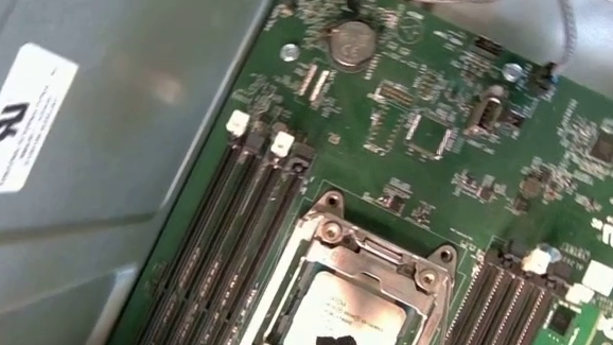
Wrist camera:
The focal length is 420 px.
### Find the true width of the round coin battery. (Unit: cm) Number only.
2.0

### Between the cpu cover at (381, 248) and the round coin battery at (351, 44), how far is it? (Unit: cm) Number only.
9.0

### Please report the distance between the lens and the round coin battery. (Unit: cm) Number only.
18.4

